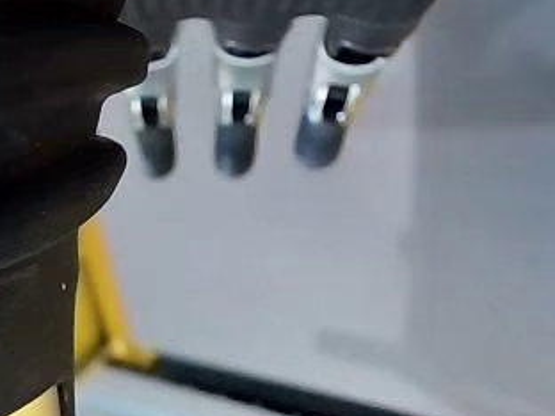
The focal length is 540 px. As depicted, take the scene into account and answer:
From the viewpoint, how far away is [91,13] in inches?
2.31

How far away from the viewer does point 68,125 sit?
61 mm

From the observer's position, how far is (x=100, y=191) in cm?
6.8

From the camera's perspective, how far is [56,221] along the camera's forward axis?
60 millimetres

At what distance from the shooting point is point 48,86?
54 millimetres

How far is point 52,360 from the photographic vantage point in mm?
73

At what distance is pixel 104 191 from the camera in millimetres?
68

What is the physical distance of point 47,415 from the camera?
77 millimetres

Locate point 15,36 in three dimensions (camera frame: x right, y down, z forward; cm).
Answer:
(-2.6, -1.7, 5.0)

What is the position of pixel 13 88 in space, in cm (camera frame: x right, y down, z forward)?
(-2.6, -1.2, 5.1)

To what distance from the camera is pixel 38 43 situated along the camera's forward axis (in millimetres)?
52

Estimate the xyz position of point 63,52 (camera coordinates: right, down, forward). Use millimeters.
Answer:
(-23, -17, 55)
